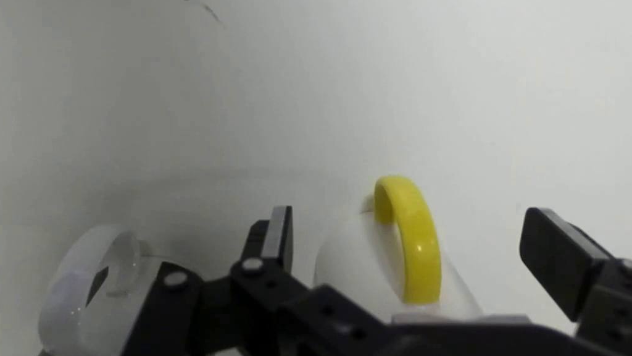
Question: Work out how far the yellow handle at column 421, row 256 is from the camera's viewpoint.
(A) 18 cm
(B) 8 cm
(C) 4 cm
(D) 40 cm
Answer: (A) 18 cm

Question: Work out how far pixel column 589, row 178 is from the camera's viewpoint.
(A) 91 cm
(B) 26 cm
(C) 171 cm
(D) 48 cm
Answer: (B) 26 cm

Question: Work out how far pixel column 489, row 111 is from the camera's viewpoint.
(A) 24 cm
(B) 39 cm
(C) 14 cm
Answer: (A) 24 cm

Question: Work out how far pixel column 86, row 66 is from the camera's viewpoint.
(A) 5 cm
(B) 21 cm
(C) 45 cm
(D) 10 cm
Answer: (B) 21 cm

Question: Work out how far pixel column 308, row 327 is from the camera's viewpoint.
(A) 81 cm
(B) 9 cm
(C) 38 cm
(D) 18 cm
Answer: (B) 9 cm

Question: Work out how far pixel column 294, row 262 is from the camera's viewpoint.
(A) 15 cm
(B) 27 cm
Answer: (B) 27 cm

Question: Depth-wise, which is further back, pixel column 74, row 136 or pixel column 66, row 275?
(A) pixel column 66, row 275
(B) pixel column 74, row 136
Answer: (B) pixel column 74, row 136

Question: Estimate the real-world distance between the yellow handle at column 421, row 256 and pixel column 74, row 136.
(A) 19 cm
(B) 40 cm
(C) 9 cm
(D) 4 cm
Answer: (A) 19 cm

